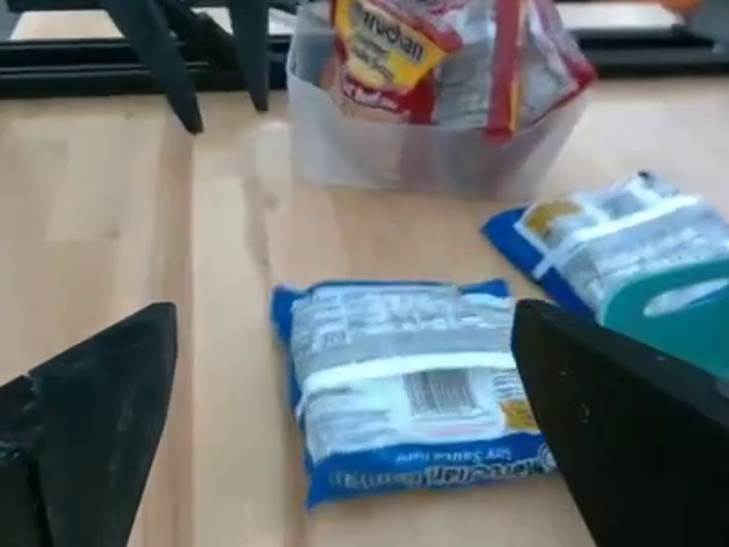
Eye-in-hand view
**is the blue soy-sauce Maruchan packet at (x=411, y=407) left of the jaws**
no

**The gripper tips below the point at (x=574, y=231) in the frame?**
yes

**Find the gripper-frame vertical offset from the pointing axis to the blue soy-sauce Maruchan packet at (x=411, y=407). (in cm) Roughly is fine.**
down: 11 cm

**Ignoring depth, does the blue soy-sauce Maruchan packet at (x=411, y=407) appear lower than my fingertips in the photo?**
yes

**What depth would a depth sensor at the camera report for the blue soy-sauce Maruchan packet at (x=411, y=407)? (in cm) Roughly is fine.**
25 cm

